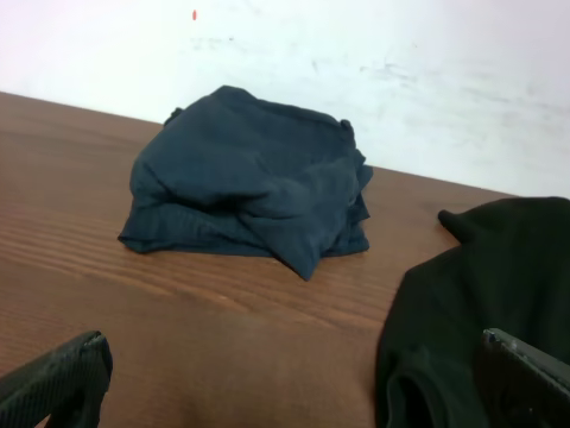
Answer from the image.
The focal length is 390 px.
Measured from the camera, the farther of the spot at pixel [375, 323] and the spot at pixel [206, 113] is the spot at pixel [206, 113].
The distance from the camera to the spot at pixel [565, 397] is 6 cm.
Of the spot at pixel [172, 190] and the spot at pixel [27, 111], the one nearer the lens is the spot at pixel [172, 190].
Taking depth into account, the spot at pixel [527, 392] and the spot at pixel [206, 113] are 39 cm apart.
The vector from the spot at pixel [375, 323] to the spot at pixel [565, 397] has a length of 27 cm.
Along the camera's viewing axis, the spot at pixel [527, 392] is 7 cm out.
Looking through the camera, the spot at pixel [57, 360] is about 8 cm away.
